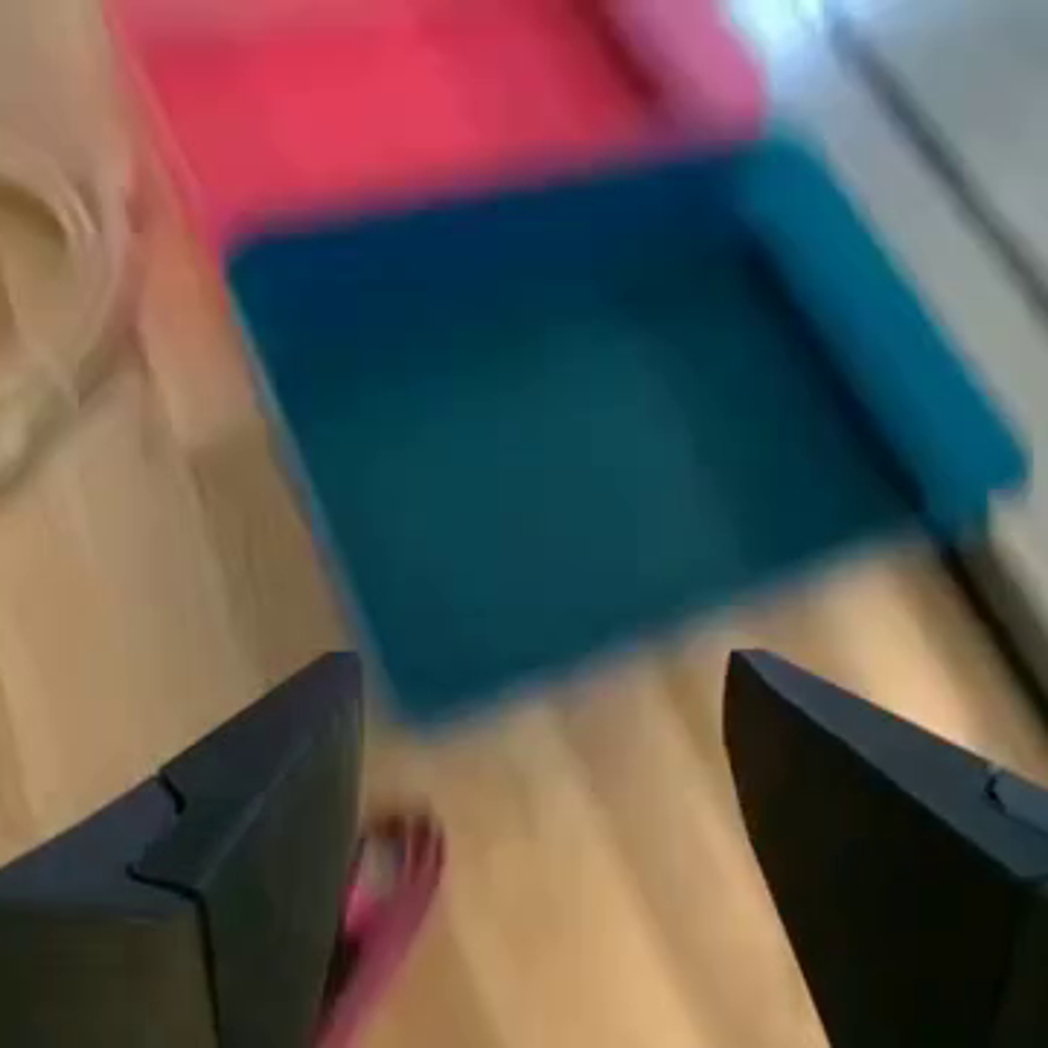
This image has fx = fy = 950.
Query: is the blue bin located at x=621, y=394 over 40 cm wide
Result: no
